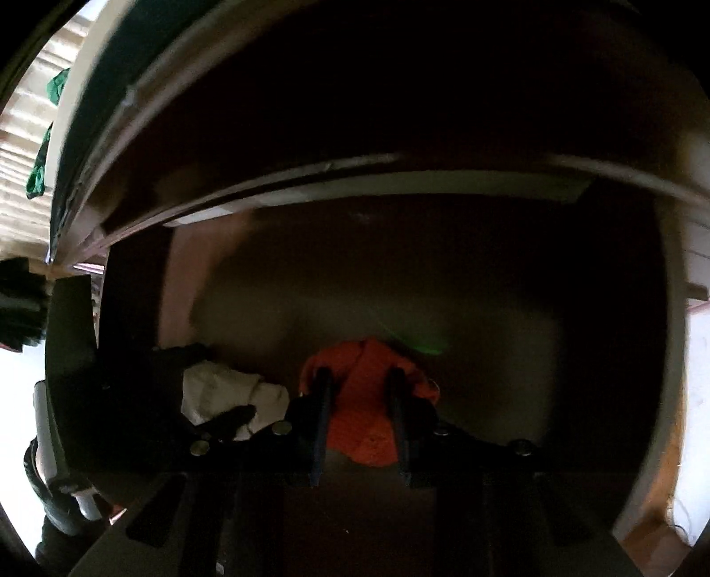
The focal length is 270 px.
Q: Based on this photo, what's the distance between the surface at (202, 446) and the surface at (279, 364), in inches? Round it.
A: 5
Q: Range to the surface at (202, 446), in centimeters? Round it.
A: 7
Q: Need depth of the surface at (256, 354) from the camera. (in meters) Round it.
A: 0.20
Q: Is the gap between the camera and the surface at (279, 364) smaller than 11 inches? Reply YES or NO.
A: YES
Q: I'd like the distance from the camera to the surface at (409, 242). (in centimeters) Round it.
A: 16
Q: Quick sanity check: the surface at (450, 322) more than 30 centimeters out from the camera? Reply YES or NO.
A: NO
